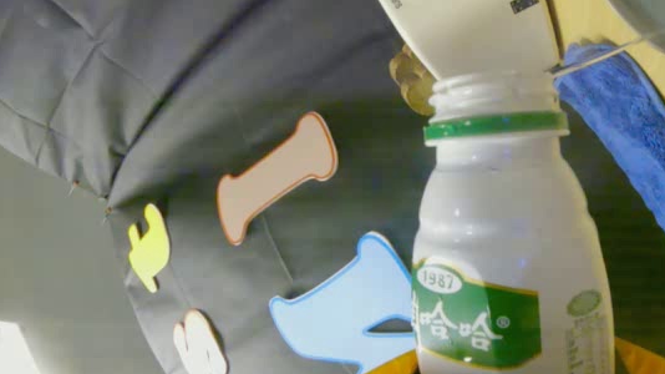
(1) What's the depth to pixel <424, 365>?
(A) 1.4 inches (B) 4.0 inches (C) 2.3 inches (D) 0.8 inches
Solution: B
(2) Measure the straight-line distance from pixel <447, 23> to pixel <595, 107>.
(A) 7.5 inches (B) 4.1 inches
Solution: A
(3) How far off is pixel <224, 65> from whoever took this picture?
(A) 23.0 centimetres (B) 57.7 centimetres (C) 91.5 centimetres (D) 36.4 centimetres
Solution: C
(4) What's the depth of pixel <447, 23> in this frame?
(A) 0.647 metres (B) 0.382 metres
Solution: B
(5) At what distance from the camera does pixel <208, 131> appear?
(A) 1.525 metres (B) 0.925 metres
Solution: B
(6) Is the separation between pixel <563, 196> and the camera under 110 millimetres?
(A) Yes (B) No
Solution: A
